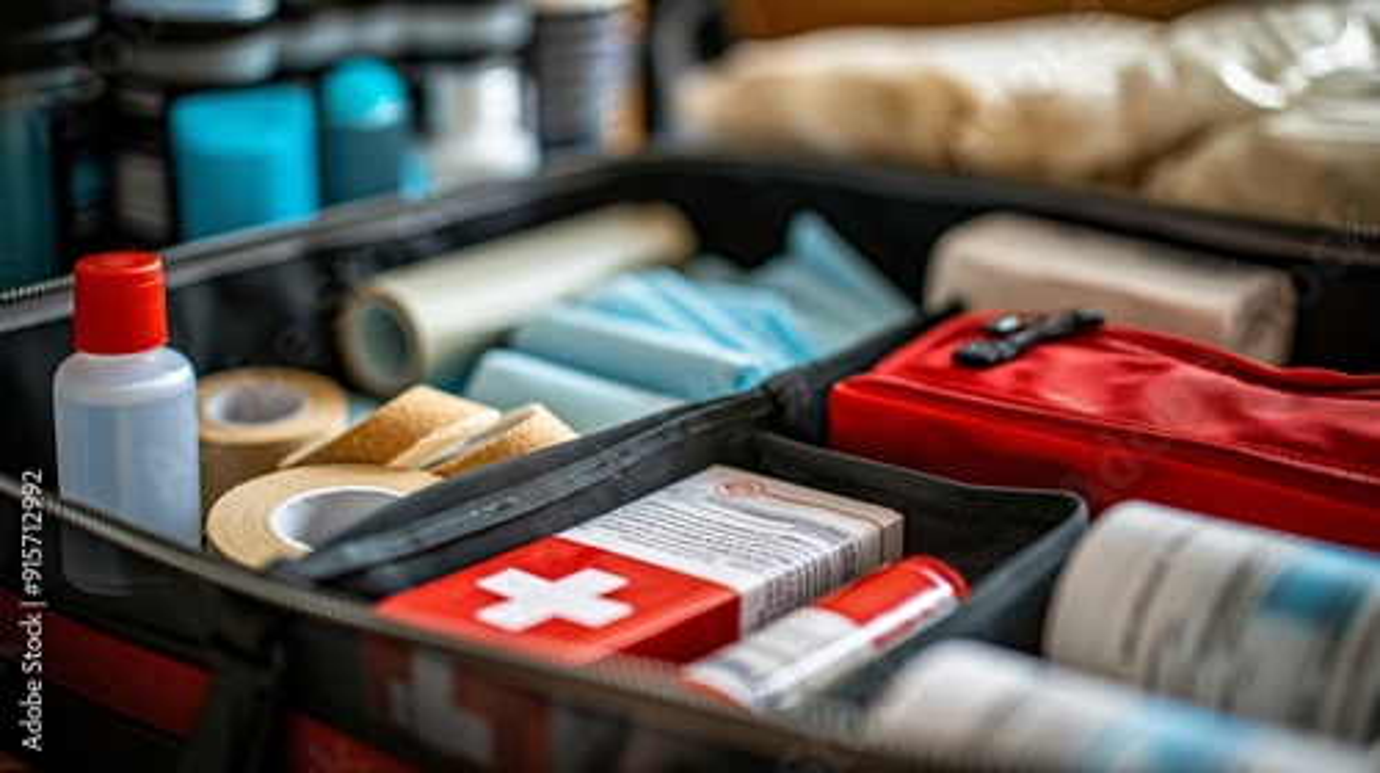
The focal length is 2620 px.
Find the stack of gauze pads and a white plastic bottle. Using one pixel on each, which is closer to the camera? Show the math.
Stack of gauze pads: pixel (691, 329), depth ≈ 86.6 cm
White plastic bottle: pixel (125, 418), depth ≈ 72.9 cm
Depths: 72.9 < 86.6
Closer: white plastic bottle
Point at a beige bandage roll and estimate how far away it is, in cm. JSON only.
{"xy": [1113, 282], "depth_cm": 84.7}
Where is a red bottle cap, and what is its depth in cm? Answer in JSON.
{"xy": [120, 302], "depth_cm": 72.3}
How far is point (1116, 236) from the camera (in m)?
0.880
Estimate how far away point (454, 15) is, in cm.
98.1
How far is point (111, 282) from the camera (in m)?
0.722
